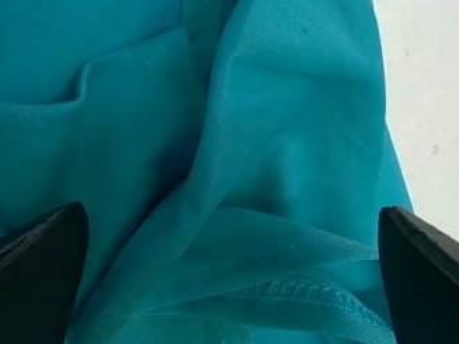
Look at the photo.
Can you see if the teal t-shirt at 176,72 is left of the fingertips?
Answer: Yes.
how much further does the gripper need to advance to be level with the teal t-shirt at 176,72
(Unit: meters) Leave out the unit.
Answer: 0.057
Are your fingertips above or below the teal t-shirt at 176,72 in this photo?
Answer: Below.
